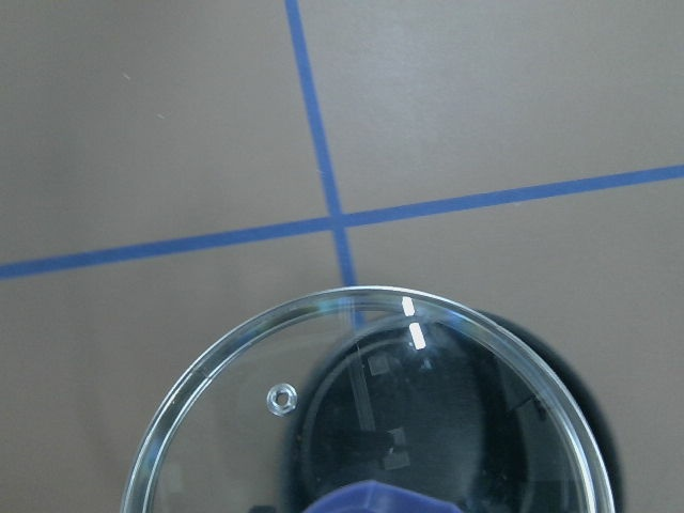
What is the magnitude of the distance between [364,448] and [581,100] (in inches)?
12.47

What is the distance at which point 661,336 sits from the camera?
35.8 cm

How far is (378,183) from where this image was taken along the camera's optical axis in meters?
0.366

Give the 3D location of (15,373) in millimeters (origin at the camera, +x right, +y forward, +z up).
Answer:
(-213, 322, -75)

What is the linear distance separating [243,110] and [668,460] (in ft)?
1.282

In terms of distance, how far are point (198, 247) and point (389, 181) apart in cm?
14.6

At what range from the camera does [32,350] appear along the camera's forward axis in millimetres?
325

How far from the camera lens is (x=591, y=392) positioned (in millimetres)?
346

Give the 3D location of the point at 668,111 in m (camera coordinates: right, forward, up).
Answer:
(0.262, 0.396, 0.118)

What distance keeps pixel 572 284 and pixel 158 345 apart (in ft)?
0.966

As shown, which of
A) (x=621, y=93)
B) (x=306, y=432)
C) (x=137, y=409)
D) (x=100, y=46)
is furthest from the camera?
(x=621, y=93)

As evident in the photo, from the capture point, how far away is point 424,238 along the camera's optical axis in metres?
0.360

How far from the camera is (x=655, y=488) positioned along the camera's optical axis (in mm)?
336

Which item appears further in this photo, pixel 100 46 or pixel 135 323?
pixel 100 46

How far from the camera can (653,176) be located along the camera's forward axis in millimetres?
383

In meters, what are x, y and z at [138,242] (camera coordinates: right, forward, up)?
(-0.142, 0.345, 0.011)

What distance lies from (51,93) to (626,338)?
45.4cm

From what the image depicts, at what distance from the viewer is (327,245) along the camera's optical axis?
1.162ft

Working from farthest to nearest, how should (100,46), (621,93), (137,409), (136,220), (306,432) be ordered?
1. (621,93)
2. (100,46)
3. (136,220)
4. (137,409)
5. (306,432)

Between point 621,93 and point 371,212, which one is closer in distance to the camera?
point 371,212

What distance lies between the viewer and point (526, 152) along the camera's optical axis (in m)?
0.380

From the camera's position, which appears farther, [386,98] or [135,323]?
[386,98]

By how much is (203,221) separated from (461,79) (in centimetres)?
22.6
